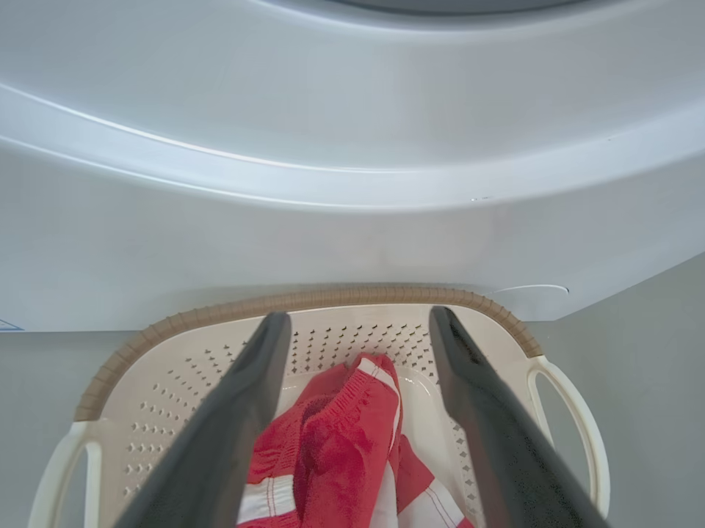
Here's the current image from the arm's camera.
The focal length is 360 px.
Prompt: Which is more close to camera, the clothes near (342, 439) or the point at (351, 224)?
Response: The point at (351, 224)

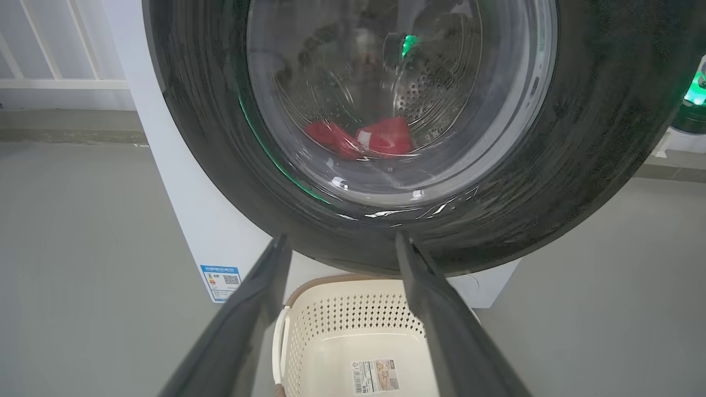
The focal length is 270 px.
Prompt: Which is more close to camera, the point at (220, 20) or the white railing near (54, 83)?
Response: The point at (220, 20)

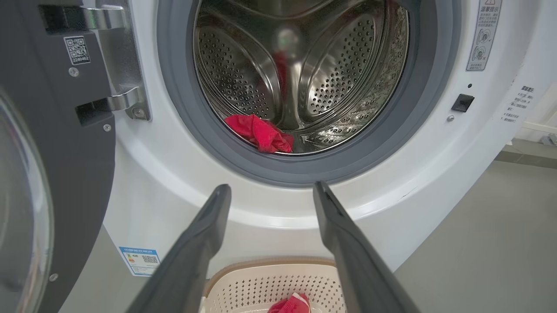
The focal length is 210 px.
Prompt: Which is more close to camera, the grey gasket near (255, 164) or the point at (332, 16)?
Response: The grey gasket near (255, 164)

